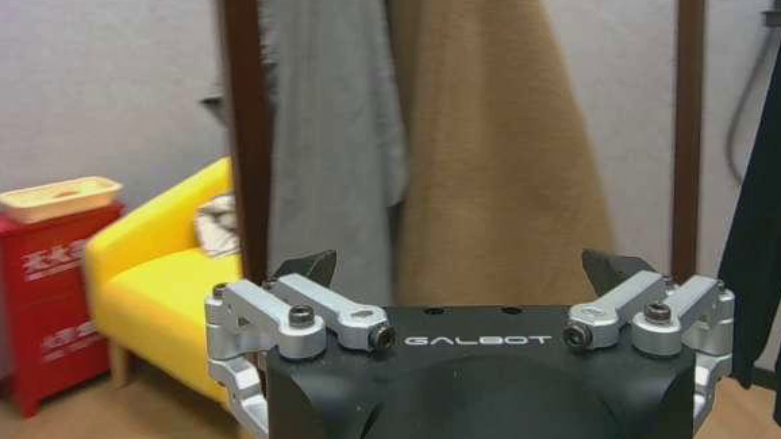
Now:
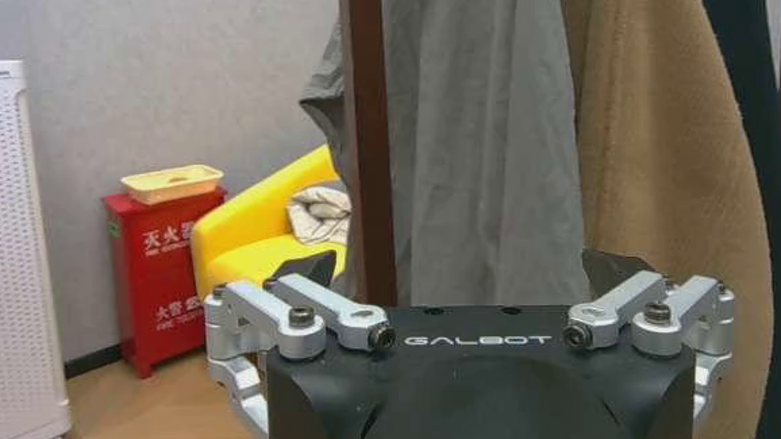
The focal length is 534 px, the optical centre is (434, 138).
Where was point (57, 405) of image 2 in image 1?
out of view
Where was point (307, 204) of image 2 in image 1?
[216, 215]
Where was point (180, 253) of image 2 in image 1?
[69, 275]
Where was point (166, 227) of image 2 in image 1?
[52, 247]
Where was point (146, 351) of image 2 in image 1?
[31, 386]
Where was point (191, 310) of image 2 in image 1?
[84, 336]
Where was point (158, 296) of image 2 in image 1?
[44, 324]
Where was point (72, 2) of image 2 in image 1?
out of view
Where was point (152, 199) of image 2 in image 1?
[34, 216]
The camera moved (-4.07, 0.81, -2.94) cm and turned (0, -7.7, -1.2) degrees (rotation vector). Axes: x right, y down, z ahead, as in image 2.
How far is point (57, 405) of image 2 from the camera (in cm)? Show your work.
Match in image 1: out of view, so can't triangulate
Depth ≈ 135.2 cm
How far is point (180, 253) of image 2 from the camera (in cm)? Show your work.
Match in image 1: (69, 275)
Lens distortion: small
Without the rotation = (69, 275) rotated by (0, 7.7, 1.2) degrees = (163, 258)
Disparity in x = 163 - 180 = -17 px
Pixels from centre = 163 - 434 = -271 px
Depth = (focal length * move right - pixels from centre * move ahead) / disparity = (534 * (-4.07) - (-271) * (-2.94)) / (-17) = (-2173.38 - 796.74) / (-17) = -2970.12 / (-17) = 174.7 cm
